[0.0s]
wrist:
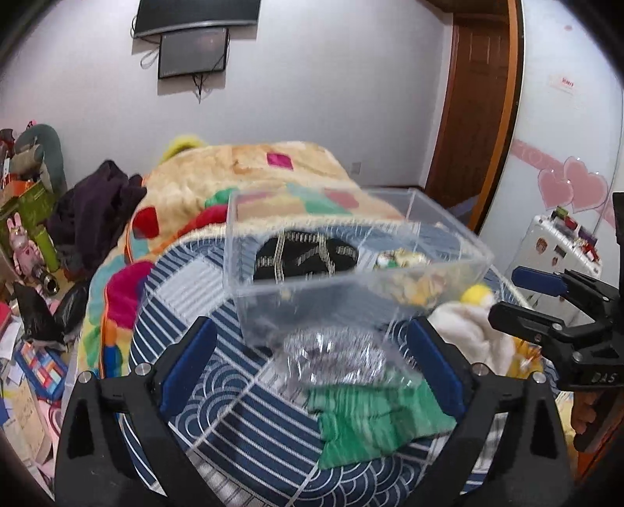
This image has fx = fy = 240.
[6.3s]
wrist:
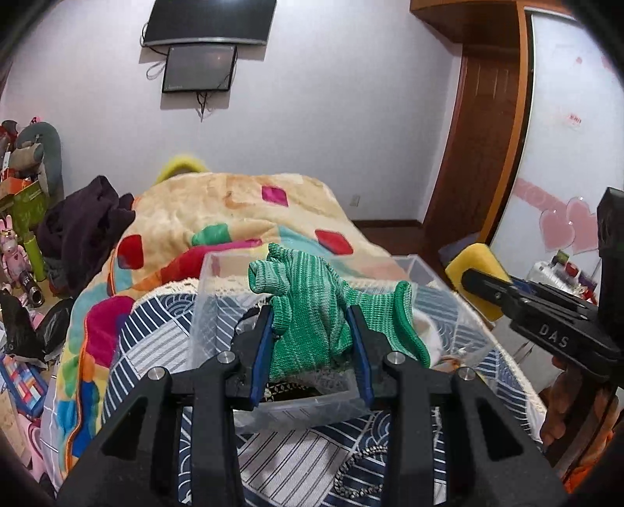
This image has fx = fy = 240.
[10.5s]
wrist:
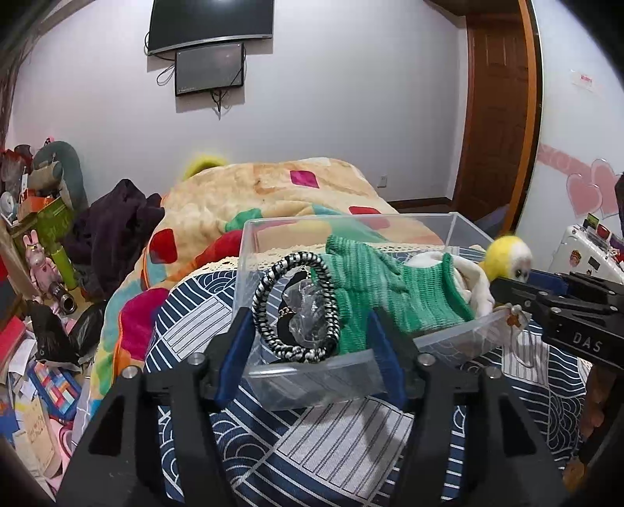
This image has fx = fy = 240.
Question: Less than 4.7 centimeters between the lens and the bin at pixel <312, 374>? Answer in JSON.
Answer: {"result": false}

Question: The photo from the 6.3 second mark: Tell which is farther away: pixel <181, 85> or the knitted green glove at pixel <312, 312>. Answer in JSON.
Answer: {"result": "pixel <181, 85>"}

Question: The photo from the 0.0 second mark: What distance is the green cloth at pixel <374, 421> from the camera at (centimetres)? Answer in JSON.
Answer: {"result_cm": 12.8}

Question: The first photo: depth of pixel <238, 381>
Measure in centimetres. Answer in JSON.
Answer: {"result_cm": 15.6}

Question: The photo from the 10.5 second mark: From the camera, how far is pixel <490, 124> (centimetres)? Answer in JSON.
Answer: {"result_cm": 135.8}

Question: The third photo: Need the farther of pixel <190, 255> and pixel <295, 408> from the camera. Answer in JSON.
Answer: {"result": "pixel <190, 255>"}

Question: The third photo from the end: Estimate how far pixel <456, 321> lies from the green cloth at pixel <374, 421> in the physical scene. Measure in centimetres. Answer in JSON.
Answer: {"result_cm": 10.1}

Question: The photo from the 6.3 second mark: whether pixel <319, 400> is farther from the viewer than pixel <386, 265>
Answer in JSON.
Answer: {"result": false}

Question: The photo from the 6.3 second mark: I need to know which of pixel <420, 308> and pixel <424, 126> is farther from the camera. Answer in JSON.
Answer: {"result": "pixel <424, 126>"}

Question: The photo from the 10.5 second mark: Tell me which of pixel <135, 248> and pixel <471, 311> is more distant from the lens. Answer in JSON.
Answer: {"result": "pixel <135, 248>"}

